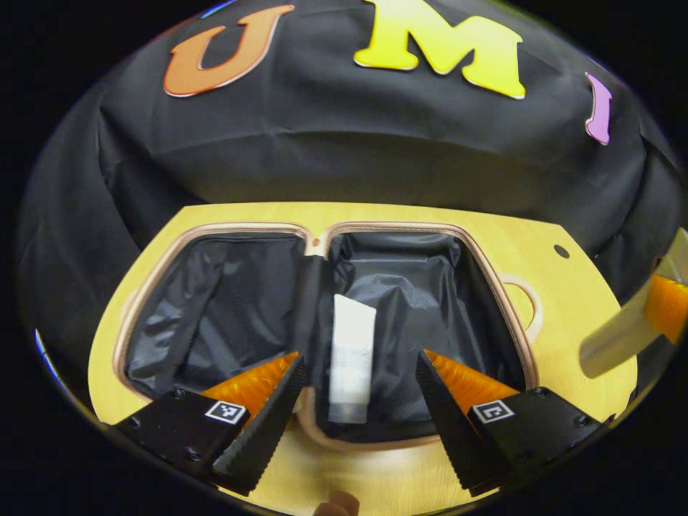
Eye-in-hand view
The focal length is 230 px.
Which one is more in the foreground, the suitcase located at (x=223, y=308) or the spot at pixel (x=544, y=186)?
That's the suitcase located at (x=223, y=308).
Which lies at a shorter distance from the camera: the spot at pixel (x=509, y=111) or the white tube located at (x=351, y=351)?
The closer one is the white tube located at (x=351, y=351).
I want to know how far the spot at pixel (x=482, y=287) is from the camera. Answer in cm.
The depth is 24.8 cm.
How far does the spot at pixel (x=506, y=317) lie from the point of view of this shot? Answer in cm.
Looks like 19.7 cm.
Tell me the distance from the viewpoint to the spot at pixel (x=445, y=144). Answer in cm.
That's 33.3 cm.
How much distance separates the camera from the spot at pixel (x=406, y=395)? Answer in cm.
18.7 cm or so.
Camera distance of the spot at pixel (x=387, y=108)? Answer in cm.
That's 29.8 cm.
